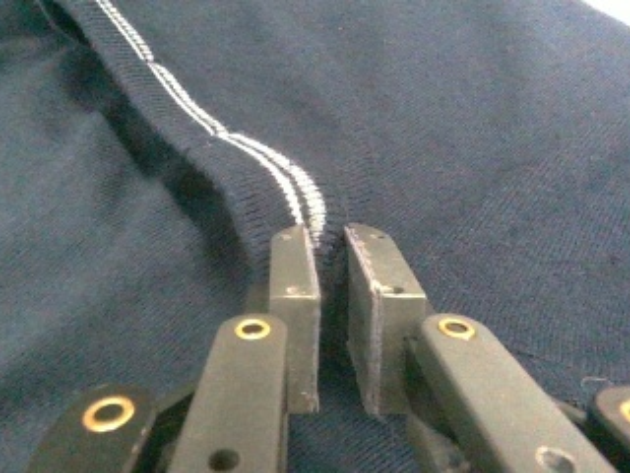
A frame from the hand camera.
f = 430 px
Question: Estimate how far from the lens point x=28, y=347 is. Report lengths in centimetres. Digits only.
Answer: 11.5

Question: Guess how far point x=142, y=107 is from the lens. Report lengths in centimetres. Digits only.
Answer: 16.1

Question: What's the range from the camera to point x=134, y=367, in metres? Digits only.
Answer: 0.117

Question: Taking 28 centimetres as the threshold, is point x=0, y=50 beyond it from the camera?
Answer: nope

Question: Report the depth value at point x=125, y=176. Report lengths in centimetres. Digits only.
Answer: 17.3

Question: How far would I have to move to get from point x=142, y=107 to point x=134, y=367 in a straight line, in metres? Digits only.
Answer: 0.099

